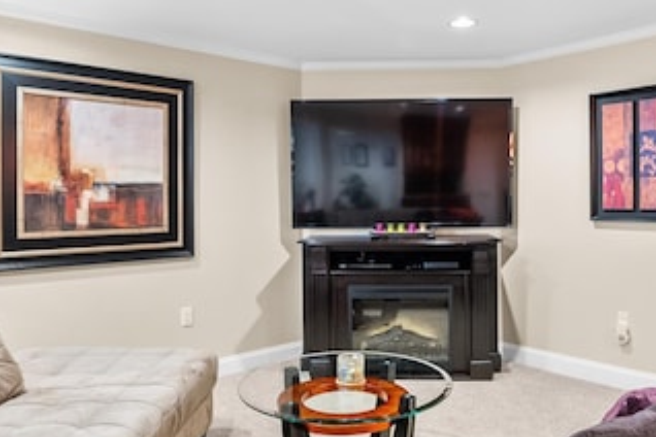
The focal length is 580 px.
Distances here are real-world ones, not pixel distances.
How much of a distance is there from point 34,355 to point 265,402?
1229 mm

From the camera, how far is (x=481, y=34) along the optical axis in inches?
142

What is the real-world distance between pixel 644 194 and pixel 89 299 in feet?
11.3

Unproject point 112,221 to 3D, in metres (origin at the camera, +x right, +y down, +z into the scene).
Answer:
(-1.29, 0.01, 3.71)

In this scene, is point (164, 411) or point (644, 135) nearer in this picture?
point (164, 411)

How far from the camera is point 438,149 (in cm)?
408

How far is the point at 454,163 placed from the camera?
161 inches

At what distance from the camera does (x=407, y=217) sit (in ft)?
13.7

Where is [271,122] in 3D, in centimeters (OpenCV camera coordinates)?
(-39, -71, 430)

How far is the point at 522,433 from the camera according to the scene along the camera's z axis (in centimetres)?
297

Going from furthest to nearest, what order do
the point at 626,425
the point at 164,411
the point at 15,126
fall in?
the point at 15,126
the point at 164,411
the point at 626,425

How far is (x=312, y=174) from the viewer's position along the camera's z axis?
421cm

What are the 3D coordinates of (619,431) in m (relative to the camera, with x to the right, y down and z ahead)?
(0.61, 0.44, 1.16)

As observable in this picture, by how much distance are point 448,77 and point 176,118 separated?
1.95m

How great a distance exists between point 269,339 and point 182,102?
1787 millimetres

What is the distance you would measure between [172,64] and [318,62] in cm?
106

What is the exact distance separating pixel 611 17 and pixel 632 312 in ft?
6.01

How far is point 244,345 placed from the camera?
167 inches

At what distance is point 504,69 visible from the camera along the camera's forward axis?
4197 mm

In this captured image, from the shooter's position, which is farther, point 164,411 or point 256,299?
point 256,299

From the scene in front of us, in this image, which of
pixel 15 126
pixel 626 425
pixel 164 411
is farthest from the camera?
pixel 15 126

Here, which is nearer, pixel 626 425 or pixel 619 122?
pixel 626 425

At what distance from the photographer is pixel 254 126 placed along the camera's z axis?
4241mm
